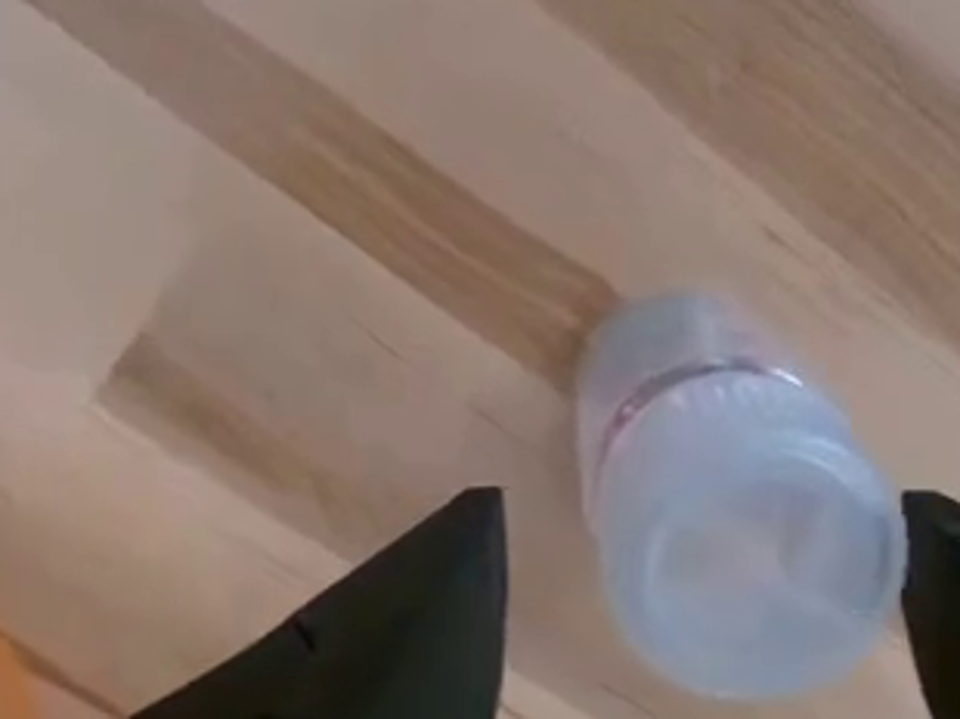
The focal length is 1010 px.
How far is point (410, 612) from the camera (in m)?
0.076
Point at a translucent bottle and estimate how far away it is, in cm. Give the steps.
Position in the image: (738, 494)
Edges: (594, 532), (866, 456)
Apparent span = √((866 − 594)² + (532 − 456)²) = 282 px
Real span ≈ 2.9 cm
Depth = focal length × real span ÷ apparent span = 1010 × 2.9 ÷ 282 = 10.4 cm
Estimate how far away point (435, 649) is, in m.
0.077
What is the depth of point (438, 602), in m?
0.078
